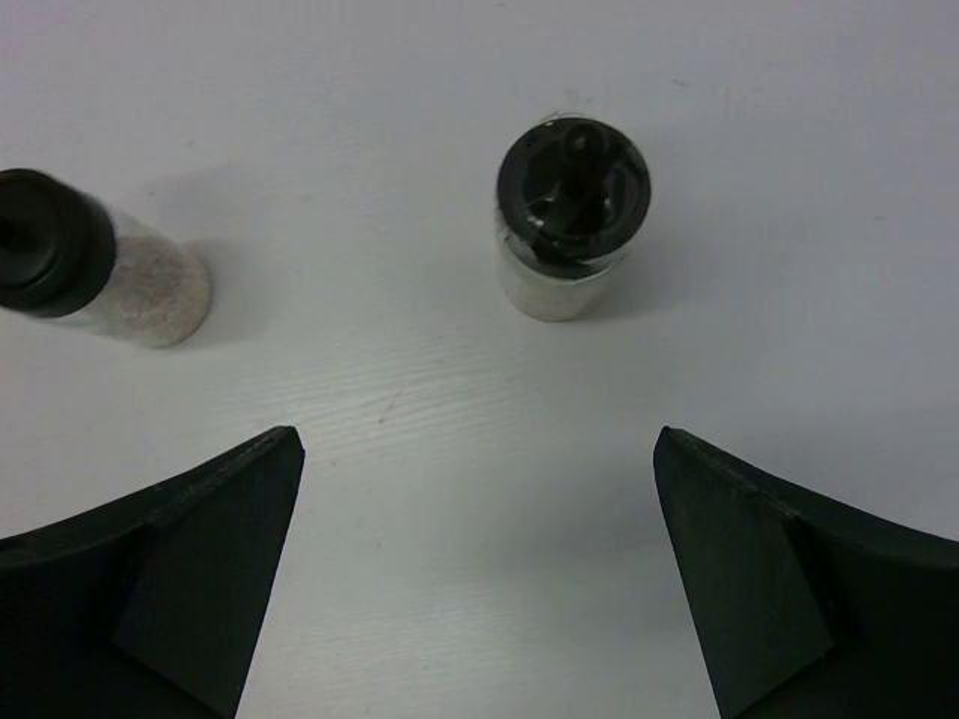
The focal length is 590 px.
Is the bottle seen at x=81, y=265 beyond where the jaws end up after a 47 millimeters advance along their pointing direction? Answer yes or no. Yes.
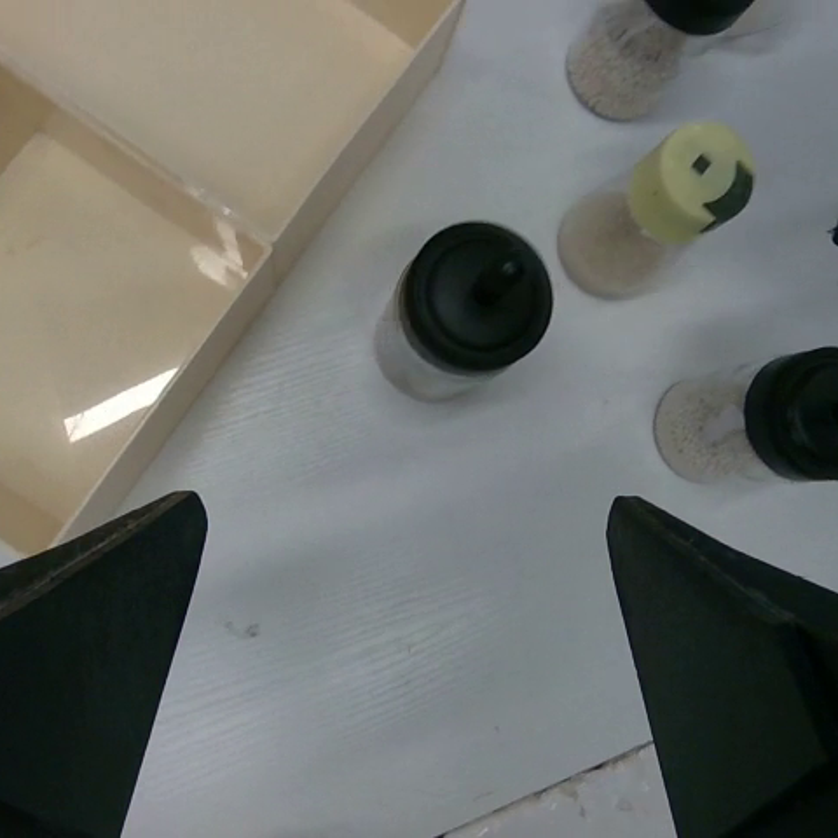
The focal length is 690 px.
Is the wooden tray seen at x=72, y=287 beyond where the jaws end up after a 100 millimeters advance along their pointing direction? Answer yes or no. Yes.
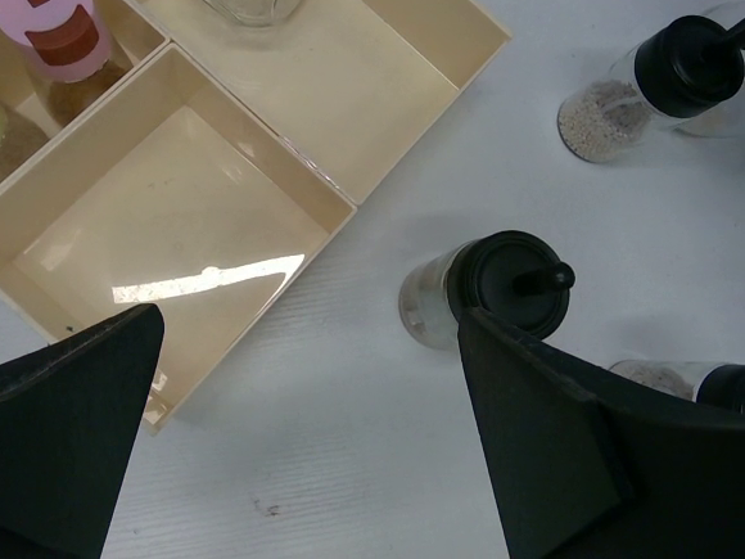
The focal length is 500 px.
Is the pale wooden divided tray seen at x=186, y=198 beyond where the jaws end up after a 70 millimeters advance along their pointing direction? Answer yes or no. Yes.
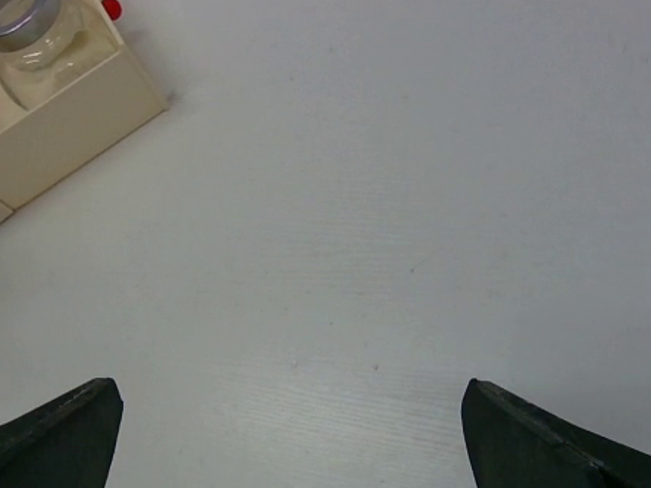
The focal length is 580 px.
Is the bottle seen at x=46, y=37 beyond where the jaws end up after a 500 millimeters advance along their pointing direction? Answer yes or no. No.
